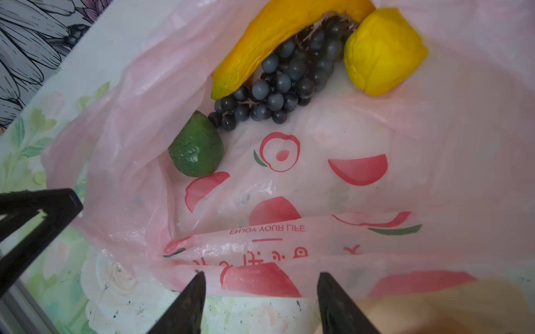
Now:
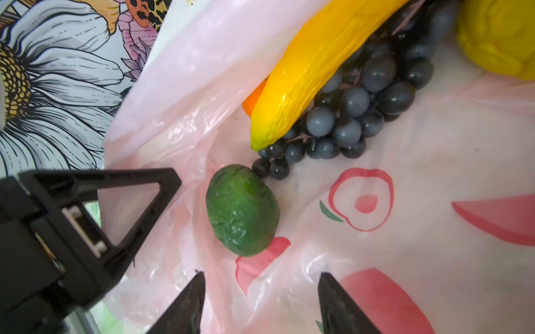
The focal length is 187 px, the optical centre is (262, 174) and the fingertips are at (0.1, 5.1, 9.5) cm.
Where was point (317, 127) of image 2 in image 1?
[258, 92]
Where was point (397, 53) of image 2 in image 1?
[313, 63]
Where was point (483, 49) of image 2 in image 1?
[352, 69]
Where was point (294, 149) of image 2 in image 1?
[242, 110]
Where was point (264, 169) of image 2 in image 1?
[217, 120]
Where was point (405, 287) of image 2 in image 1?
[297, 208]
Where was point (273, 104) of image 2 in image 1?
[231, 60]
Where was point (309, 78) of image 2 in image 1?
[255, 48]
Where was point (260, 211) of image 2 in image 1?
[210, 141]
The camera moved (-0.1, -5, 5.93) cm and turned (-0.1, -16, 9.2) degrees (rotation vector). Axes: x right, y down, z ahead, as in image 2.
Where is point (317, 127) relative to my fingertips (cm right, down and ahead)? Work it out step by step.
Same point in image 1: (258, 92)
Lens distortion: small, but non-square pixels can throw off triangulation
Estimated depth ~ 12.8 cm
Right of the camera ~ 3.8 cm
Down from the camera ~ -3.0 cm
From the fingertips = (right, down, depth) - fingertips = (3.8, -3.0, 12.8) - (0.1, 5.1, 9.5) = (3.7, -8.1, 3.3) cm
Between the fingers? no
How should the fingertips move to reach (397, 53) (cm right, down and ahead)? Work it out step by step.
Same point in image 1: (313, 63)
Lens distortion: small
With the camera's turn undone = (313, 63) rotated by (0.1, 16, -9.2) degrees = (353, 38)
Disparity in x = 353 - 397 = -44 px
Pixels from centre = 353 - 262 = 91 px
Depth = (focal length * move right - pixels from centre * move ahead) / disparity = (187 * (-0.1) - 91 * 5.93) / (-44) = (-18.7 - 539.63) / (-44) = -558.33 / (-44) = 12.7 cm
Right of the camera ~ 9.2 cm
Down from the camera ~ -7.7 cm
From the fingertips = (right, down, depth) - fingertips = (9.2, -7.7, 12.7) - (0.1, 5.1, 9.5) = (9.1, -12.8, 3.2) cm
Between the fingers? no
